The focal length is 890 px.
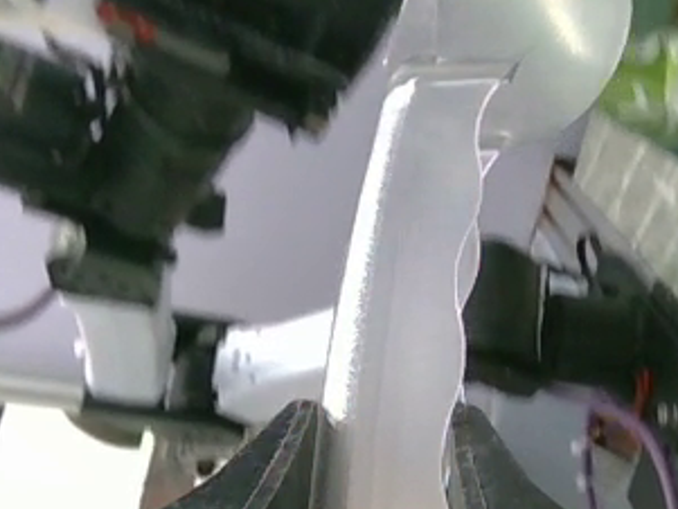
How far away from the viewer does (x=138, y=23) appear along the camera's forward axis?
0.336 meters

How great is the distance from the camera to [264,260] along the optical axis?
2.805ft

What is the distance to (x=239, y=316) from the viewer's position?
87.9cm

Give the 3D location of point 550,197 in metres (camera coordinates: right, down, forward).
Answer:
(0.203, -0.055, 0.841)

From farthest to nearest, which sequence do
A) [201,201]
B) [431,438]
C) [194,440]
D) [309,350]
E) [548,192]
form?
[548,192]
[194,440]
[309,350]
[201,201]
[431,438]

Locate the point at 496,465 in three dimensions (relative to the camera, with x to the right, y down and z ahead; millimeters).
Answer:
(19, 26, 107)

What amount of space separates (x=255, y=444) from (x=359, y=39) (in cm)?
25.1

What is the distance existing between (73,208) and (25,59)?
0.074 meters

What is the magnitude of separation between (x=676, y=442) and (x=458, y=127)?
0.384 m

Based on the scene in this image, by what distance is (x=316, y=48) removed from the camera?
1.134 feet

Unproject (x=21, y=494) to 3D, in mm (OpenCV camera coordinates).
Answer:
(-1181, 898, 3354)

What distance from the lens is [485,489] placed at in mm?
98

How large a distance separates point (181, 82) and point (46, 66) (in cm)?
7.5

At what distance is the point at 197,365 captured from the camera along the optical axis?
26.03 inches

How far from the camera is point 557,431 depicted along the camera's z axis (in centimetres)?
69.6

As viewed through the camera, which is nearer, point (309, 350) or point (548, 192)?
point (309, 350)

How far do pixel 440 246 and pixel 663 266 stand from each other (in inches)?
17.92

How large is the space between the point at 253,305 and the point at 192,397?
223 mm

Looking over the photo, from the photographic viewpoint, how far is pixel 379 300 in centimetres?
15.2

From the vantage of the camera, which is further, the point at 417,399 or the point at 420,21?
the point at 420,21

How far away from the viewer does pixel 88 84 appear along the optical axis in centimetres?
39.9

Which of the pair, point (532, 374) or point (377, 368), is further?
point (532, 374)

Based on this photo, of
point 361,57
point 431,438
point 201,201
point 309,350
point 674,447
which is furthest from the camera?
point 309,350
